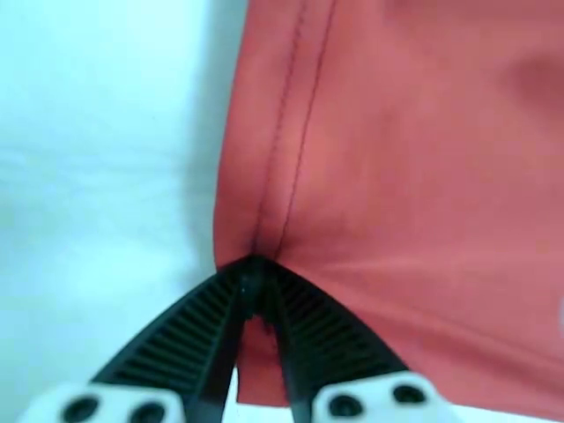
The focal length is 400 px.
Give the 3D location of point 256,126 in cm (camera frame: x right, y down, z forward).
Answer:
(-0.7, -2.4, 11.1)

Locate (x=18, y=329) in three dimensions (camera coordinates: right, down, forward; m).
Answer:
(-0.090, 0.040, 0.136)

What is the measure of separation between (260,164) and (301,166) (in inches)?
0.47

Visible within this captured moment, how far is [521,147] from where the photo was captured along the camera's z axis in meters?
0.12

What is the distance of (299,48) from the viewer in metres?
0.11

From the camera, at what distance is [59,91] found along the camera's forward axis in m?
0.11

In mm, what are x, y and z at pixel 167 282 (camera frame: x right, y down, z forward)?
(-36, 23, 128)

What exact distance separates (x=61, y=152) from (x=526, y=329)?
16.0cm

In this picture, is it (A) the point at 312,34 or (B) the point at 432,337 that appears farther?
(B) the point at 432,337

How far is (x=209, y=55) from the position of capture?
104 millimetres

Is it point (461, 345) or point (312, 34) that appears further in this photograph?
point (461, 345)

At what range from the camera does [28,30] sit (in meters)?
0.10

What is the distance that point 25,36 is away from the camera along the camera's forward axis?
0.339 feet

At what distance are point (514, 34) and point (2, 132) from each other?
0.472 ft

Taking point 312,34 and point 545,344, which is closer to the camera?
point 312,34

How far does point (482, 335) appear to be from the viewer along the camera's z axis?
0.453 ft

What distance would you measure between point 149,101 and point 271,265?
0.190 ft

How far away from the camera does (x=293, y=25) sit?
104mm

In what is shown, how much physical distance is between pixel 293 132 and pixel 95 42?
0.186 feet

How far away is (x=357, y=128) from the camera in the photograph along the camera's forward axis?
4.46 inches
